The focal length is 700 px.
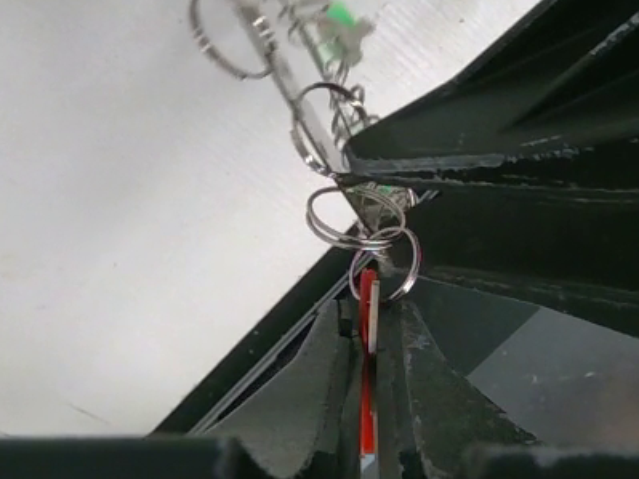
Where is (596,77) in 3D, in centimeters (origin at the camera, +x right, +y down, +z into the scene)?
(5.4, -3.2, 13.0)

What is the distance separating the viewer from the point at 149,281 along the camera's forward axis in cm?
42.6

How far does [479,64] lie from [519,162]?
29 mm

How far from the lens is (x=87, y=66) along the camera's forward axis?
35.6 centimetres

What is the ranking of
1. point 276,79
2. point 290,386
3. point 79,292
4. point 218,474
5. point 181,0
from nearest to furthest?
point 218,474, point 290,386, point 181,0, point 276,79, point 79,292

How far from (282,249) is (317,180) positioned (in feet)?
0.164

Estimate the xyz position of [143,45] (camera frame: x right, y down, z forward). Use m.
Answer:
(-0.087, -0.097, 0.355)

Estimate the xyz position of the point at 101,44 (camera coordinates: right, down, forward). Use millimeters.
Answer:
(-106, -96, 351)

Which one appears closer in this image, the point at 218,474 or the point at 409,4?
the point at 218,474

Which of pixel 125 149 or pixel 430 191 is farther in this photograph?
pixel 125 149

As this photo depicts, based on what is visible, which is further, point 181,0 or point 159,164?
point 159,164

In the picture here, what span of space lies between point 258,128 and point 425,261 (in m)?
0.246

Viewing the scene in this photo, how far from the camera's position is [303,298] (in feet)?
1.502

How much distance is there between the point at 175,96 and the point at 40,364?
191 mm

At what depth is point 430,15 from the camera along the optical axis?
1.224 ft

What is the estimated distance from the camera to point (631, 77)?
0.420ft

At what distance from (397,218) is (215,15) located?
231 mm

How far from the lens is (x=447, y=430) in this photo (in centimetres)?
7.7

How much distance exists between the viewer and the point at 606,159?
0.116 m

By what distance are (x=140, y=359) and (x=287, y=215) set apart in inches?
5.31

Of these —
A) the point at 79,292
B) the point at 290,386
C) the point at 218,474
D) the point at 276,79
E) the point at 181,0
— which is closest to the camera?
the point at 218,474

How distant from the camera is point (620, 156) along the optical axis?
0.113 metres

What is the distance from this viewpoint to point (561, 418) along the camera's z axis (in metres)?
0.574
